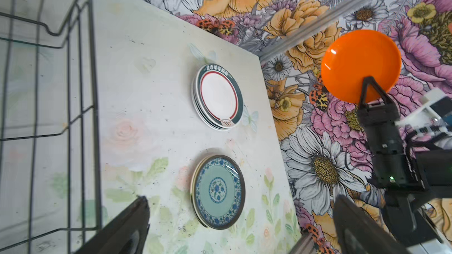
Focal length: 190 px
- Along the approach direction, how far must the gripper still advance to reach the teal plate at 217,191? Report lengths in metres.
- Around 0.251 m forward.
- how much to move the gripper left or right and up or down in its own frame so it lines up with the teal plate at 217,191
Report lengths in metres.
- Move the gripper 0.056 m to the left and 0.296 m down.
